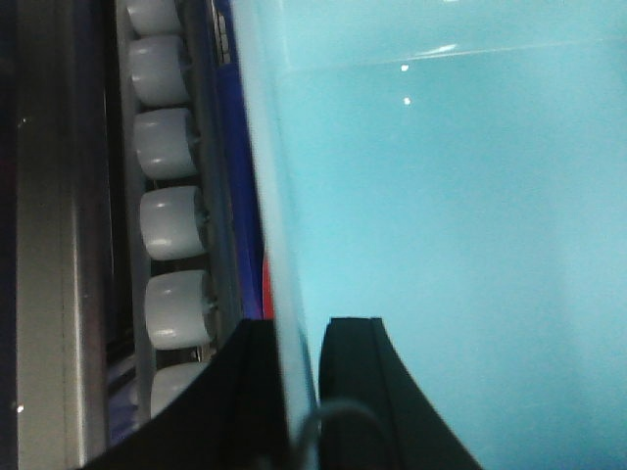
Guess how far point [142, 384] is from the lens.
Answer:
20.6 centimeters
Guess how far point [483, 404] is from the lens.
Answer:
19.8 centimeters
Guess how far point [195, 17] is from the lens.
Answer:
24.0 centimeters
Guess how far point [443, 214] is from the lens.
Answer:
20.4 centimeters
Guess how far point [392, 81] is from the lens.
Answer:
21.0 centimeters
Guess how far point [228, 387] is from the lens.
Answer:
8.3 centimeters
